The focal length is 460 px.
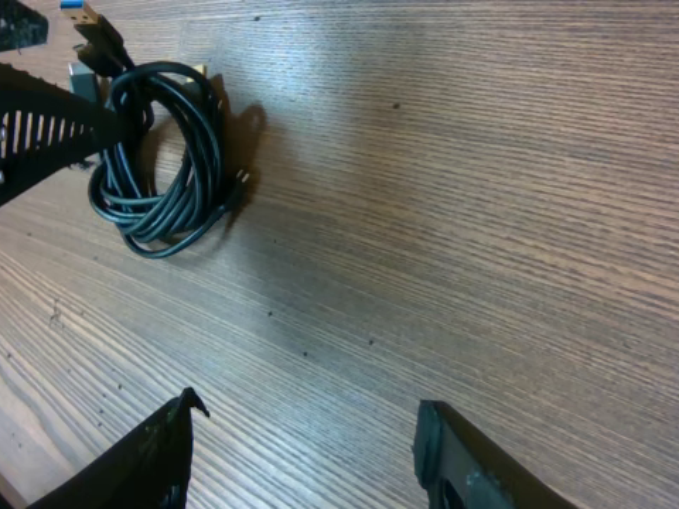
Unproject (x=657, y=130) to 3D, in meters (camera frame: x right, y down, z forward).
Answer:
(0.120, -0.047, 0.180)

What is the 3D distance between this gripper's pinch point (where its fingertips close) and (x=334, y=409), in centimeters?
16.0

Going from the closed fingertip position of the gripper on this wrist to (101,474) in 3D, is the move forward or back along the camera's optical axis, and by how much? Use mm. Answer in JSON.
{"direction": "back", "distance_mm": 34}

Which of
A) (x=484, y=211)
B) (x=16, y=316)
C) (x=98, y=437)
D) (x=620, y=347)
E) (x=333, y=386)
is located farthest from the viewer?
(x=16, y=316)

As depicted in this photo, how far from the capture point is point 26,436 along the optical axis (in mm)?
403

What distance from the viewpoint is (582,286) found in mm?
192

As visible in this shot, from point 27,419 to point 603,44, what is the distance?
0.504m

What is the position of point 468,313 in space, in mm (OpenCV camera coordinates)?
(59, 27, 213)

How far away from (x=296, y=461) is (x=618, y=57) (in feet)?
0.814

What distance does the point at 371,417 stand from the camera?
237mm

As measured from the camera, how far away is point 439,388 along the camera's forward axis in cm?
22.0

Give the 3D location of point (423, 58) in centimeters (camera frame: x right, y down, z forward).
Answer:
(4.0, -9.4, 22.2)

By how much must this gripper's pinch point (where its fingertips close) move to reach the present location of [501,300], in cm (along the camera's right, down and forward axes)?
(7.7, -1.4, 11.2)

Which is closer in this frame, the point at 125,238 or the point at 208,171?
the point at 208,171

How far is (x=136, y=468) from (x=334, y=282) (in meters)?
0.185

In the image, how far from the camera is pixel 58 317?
0.374m

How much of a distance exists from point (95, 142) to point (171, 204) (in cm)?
7.1

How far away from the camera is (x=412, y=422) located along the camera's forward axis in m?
0.226

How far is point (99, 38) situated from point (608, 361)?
271 millimetres

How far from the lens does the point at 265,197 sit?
26.8 centimetres

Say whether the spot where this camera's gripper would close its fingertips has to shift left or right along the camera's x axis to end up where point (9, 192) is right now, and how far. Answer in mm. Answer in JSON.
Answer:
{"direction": "left", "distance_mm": 133}

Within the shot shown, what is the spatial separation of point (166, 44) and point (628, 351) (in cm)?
32.1

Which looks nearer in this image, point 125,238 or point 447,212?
point 447,212

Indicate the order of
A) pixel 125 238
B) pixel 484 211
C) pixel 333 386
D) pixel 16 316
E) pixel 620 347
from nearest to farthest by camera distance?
pixel 620 347 < pixel 484 211 < pixel 333 386 < pixel 125 238 < pixel 16 316

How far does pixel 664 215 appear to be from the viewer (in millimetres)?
179

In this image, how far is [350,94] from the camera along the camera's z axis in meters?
0.242

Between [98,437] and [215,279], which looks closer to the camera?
[215,279]
